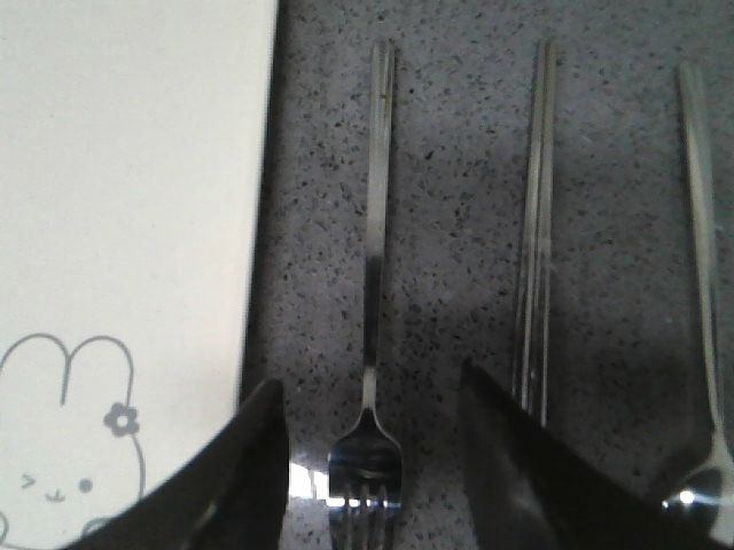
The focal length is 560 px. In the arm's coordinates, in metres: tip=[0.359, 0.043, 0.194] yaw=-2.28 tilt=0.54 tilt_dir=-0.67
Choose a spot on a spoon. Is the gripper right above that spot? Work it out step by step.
Spoon: at (702, 499)
Spot straight below the gripper: (382, 395)
Error right in the image ≈ 0.104 m
Error up in the image ≈ -0.035 m
Image right, in the arm's axes = (cos(yaw), sin(yaw)) = (cos(-2.28), sin(-2.28)) = (-0.651, -0.759)
Image up, in the arm's axes = (-sin(yaw), cos(yaw)) = (0.759, -0.651)
Move = error right · image right + error up · image up = 0.104 · (-0.651, -0.759) + (-0.035) · (0.759, -0.651) = (-0.094, -0.056) m
Goal = tip + move = (0.359, 0.043) + (-0.094, -0.056) = (0.265, -0.013) m
Length of the move = √((-0.094)² + (-0.056)²) = 0.109 m
Lined up (within 0.02 m)? 0.109 ≥ 0.02, so no
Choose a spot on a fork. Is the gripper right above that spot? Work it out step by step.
Fork: at (365, 458)
Spot straight below the gripper: (382, 395)
Error right in the image ≈ -0.006 m
Error up in the image ≈ -0.019 m
Image right, in the arm's axes = (cos(yaw), sin(yaw)) = (cos(-2.28), sin(-2.28)) = (-0.651, -0.759)
Image up, in the arm's axes = (-sin(yaw), cos(yaw)) = (0.759, -0.651)
Move = error right · image right + error up · image up = -0.006 · (-0.651, -0.759) + (-0.019) · (0.759, -0.651) = (-0.011, 0.017) m
Goal = tip + move = (0.359, 0.043) + (-0.011, 0.017) = (0.348, 0.060) m
Length of the move = √((-0.011)² + 0.017²) = 0.02025 m
Lined up (within 0.02 m)? 0.02025 ≥ 0.02, so no
